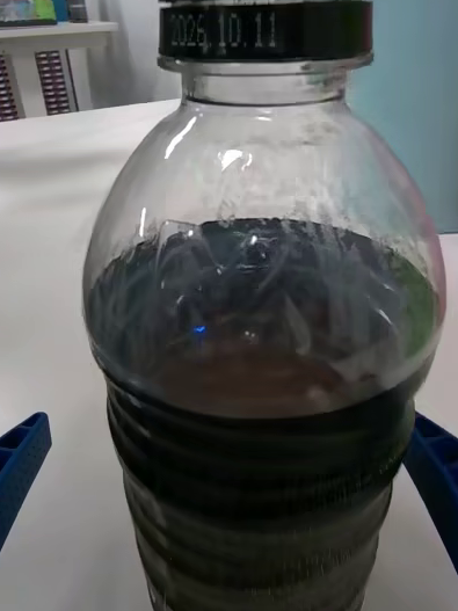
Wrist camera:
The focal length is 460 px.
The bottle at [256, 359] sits 6.6 centimetres from the camera.
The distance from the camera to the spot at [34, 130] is 71.8 centimetres.
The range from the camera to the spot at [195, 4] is 5.8 centimetres.
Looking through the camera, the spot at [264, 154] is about 6.6 centimetres away.
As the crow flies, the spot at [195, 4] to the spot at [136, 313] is 4.4 centimetres.
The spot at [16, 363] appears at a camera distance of 25.4 centimetres.
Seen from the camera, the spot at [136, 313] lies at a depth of 7.0 centimetres.
